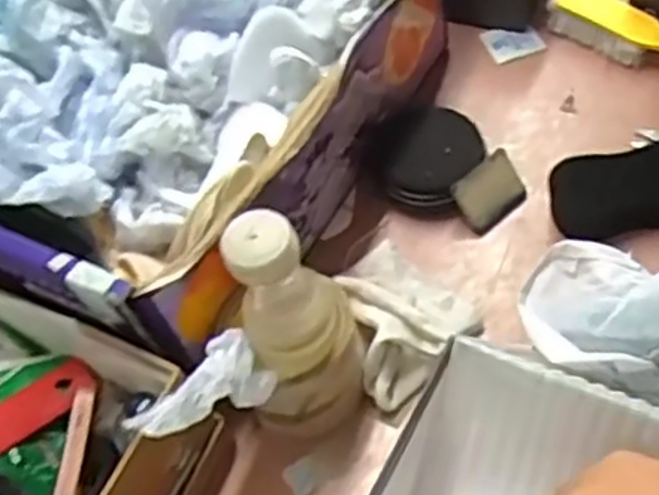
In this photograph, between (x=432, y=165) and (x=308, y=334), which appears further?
(x=432, y=165)

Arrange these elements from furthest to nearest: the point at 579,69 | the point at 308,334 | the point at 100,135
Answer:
the point at 579,69, the point at 100,135, the point at 308,334

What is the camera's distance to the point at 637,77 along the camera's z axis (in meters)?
0.747

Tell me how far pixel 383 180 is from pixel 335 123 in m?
0.080

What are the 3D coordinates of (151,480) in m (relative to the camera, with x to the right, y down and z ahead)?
(-0.107, 0.144, 0.568)

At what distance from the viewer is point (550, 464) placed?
519 mm

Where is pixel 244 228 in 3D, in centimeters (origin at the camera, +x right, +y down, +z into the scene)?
(-4.5, -1.1, 49.8)

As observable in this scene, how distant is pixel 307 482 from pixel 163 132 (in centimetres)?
25.1

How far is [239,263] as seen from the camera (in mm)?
491

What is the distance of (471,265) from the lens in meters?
0.679

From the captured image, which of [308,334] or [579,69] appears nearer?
[308,334]

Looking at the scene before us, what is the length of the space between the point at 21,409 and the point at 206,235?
0.178m

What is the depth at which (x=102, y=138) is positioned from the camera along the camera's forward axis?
0.616 metres

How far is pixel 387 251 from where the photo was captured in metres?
0.691

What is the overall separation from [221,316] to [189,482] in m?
0.108

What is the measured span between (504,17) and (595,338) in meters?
0.388

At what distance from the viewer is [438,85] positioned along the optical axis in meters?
0.771

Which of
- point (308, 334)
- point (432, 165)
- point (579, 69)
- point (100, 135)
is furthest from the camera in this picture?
point (579, 69)

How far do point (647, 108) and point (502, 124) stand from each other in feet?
0.414

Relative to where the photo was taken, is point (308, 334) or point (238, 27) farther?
point (238, 27)

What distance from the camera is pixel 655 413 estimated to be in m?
0.483

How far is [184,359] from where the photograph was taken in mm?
582

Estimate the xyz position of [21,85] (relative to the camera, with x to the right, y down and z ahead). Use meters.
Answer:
(-0.187, -0.100, 0.586)
